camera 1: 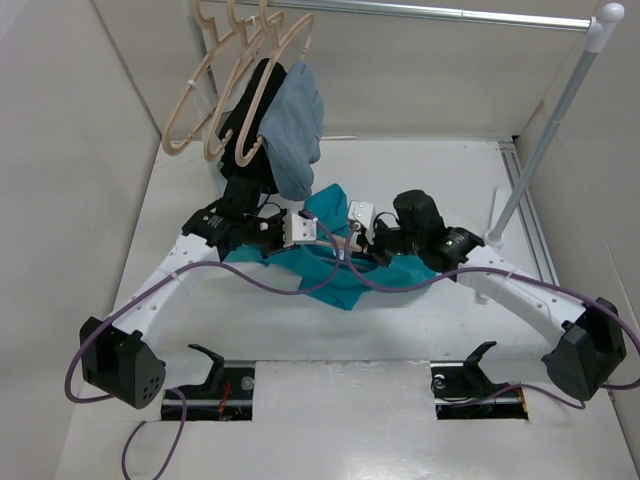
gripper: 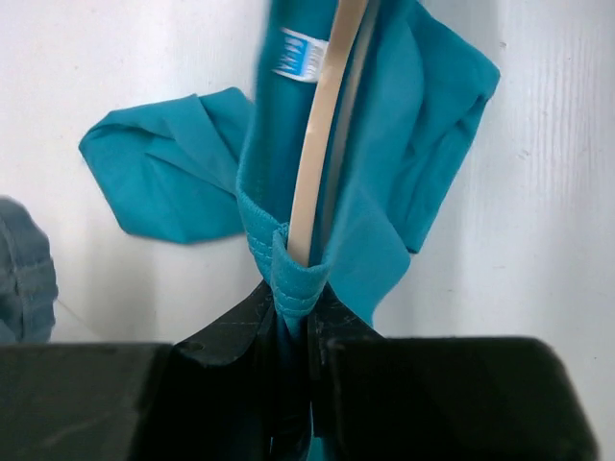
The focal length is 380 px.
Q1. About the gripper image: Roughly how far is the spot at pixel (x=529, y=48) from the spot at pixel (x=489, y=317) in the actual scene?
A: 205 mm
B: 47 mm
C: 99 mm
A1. A

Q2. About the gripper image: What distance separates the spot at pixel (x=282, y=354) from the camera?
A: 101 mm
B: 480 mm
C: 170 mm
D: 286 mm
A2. A

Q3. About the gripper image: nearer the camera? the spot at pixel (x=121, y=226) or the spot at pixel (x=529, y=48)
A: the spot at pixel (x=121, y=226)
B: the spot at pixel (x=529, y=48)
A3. B

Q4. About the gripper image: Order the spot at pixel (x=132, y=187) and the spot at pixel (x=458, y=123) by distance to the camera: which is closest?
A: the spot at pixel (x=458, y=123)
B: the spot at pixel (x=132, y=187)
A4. A

